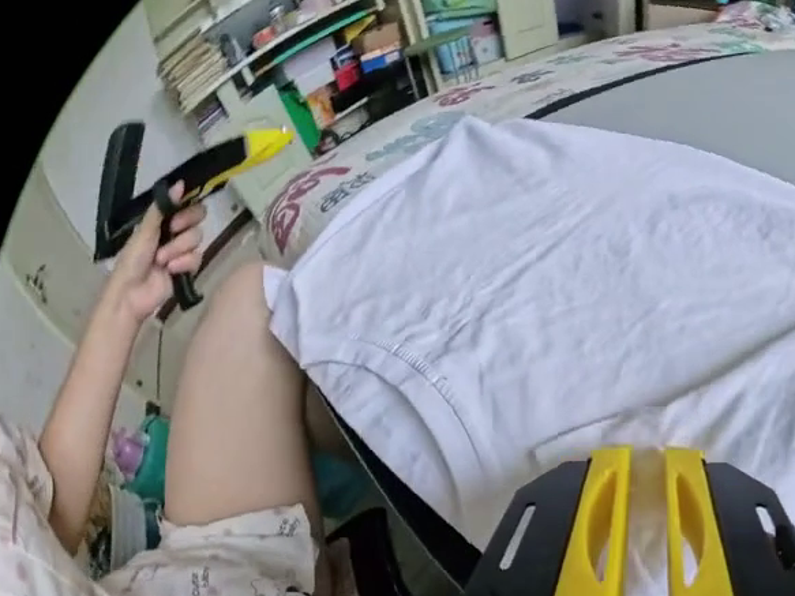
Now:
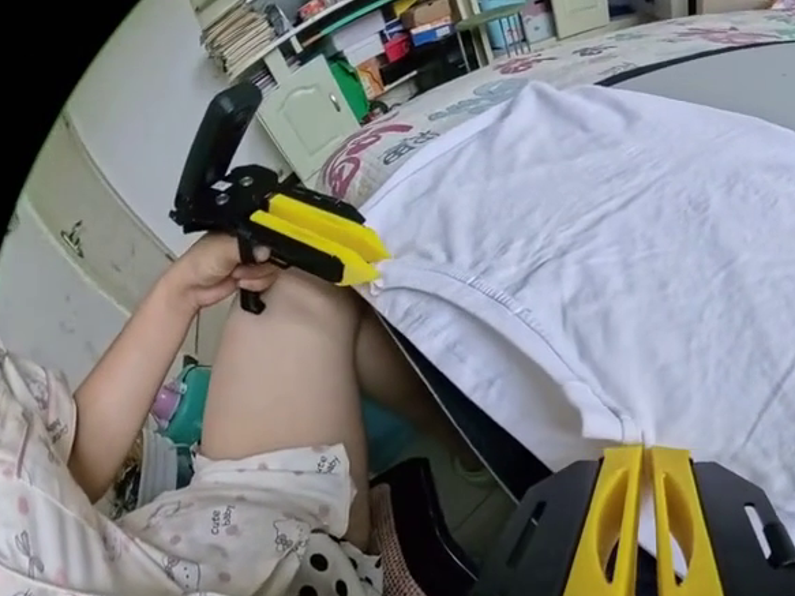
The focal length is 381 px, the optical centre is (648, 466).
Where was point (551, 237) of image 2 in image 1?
[471, 296]
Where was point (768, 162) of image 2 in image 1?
[692, 194]
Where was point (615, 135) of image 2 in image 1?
[540, 175]
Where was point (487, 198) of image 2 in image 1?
[412, 254]
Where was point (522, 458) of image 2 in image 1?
[450, 535]
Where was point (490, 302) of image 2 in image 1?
[411, 372]
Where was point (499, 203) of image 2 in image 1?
[423, 260]
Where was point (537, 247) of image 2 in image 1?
[458, 308]
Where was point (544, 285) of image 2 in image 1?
[463, 351]
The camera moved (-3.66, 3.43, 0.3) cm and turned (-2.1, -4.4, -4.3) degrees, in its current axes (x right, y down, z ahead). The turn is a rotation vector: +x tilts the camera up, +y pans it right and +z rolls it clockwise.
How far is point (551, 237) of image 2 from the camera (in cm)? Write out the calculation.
In image 1: (471, 296)
Lens distortion: too large to triangulate
Depth by eye ≈ 31.9 cm
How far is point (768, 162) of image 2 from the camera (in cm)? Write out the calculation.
In image 1: (692, 194)
Lens distortion: too large to triangulate
Depth by eye ≈ 34.3 cm
